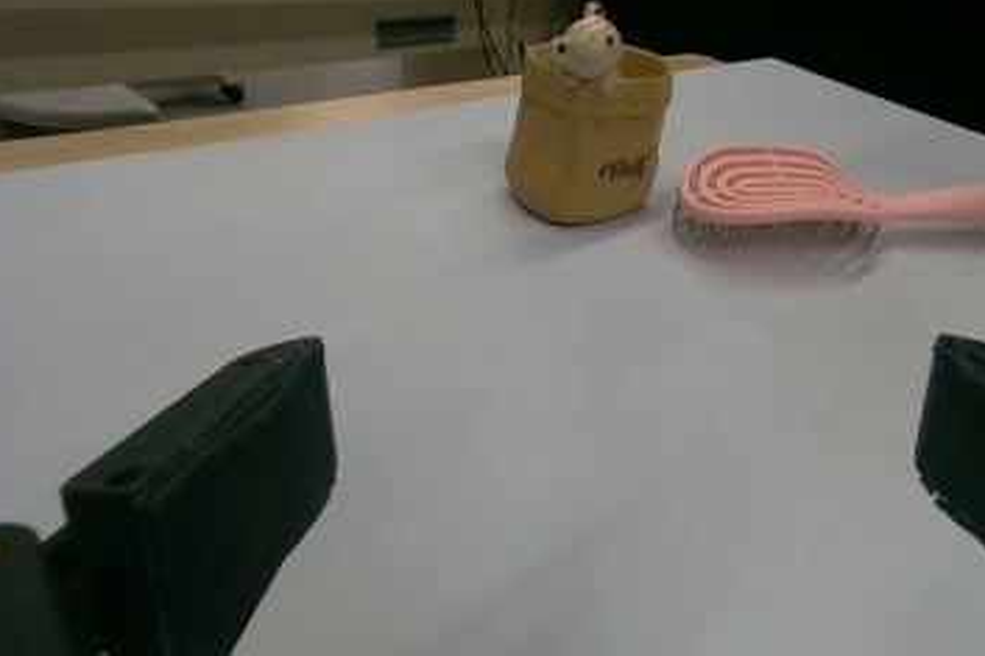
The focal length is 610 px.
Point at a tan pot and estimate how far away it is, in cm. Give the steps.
Position in the image: (584, 152)
Edge pixels: (516, 119), (656, 147)
Apparent size = √((656 - 516)² + (147 - 119)²) = 143 px
True size ≈ 7.5 cm
Depth = focal length × true size / apparent size = 610 × 7.5 / 143 = 32.0 cm
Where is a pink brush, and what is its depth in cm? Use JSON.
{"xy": [768, 196], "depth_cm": 31.3}
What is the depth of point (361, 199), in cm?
32.8
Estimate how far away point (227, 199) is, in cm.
31.2
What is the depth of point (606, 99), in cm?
28.8
